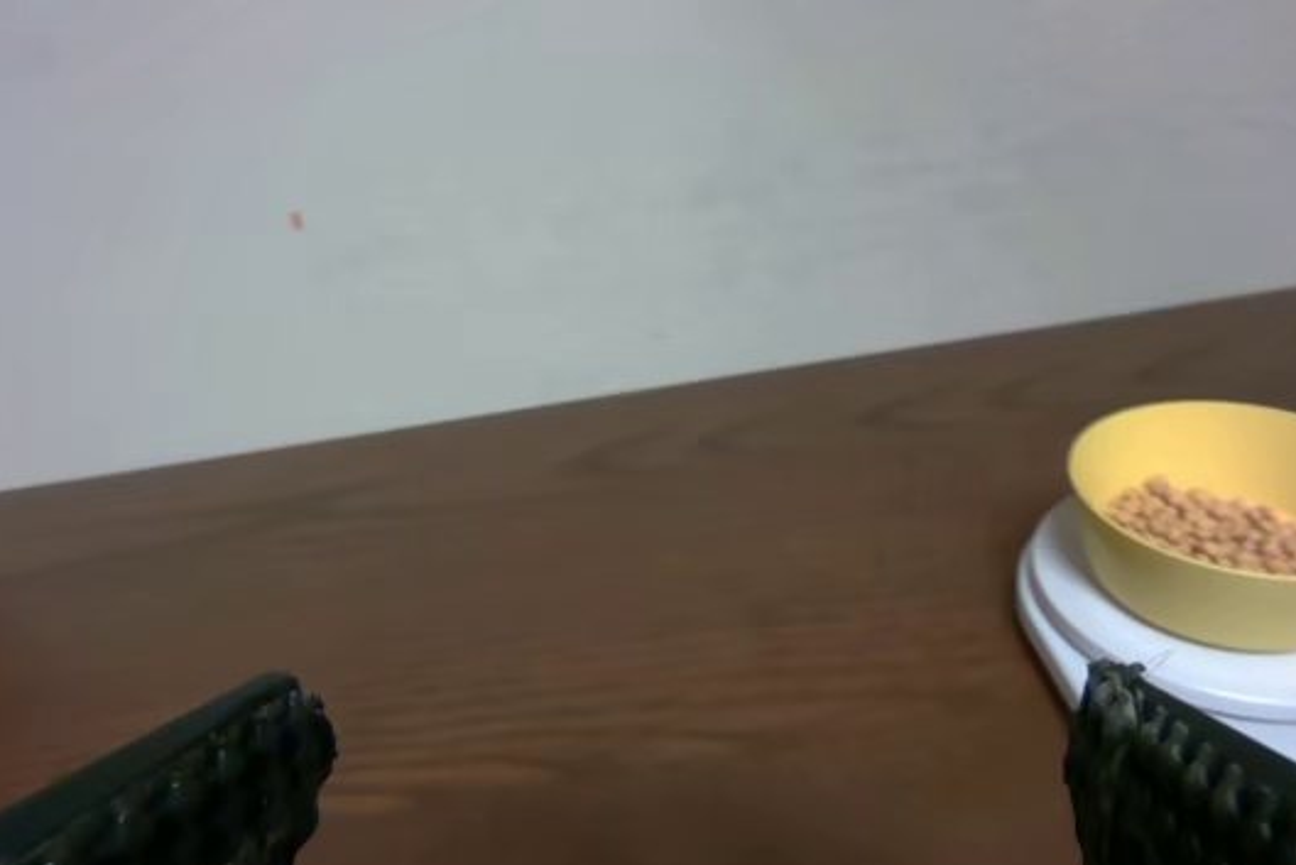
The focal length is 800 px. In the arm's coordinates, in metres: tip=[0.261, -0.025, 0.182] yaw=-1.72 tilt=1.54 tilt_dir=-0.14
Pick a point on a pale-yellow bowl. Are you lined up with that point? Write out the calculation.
Pale-yellow bowl: pixel (1250, 452)
Going straight down, the gripper lands: below the picture
Gap right in the picture ≈ 0.222 m
Gap up in the picture ≈ 0.229 m
Picture right, in the arm's axes = (cos(yaw), sin(yaw)) = (cos(-1.72), sin(-1.72)) = (-0.149, -0.989)
Picture up, in the arm's axes = (-sin(yaw), cos(yaw)) = (0.989, -0.149)
Move = gap right × picture right + gap up × picture up = 0.222 × (-0.149, -0.989) + 0.229 × (0.989, -0.149) = (0.193, -0.254) m
New position = tip + move = (0.261, -0.025) + (0.193, -0.254) = (0.454, -0.279) m
Length of the move = √(0.193² + (-0.254)²) = 0.319 m
Lined up (within 0.02 m)? 0.319 ≥ 0.02, so no
